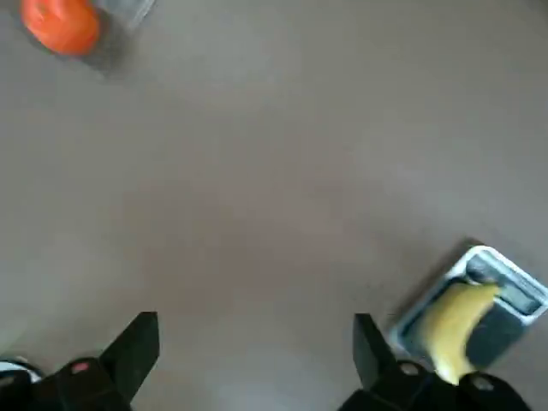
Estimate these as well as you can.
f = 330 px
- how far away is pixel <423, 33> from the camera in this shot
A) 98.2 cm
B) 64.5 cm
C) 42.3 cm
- C) 42.3 cm
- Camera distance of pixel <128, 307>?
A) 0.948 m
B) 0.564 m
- B) 0.564 m
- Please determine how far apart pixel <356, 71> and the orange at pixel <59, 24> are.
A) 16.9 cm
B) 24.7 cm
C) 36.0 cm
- C) 36.0 cm
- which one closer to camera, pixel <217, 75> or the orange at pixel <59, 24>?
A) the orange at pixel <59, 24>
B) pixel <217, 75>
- A) the orange at pixel <59, 24>
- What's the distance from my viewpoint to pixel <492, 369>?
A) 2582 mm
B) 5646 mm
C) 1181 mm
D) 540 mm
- D) 540 mm
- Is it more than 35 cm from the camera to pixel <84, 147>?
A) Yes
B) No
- A) Yes
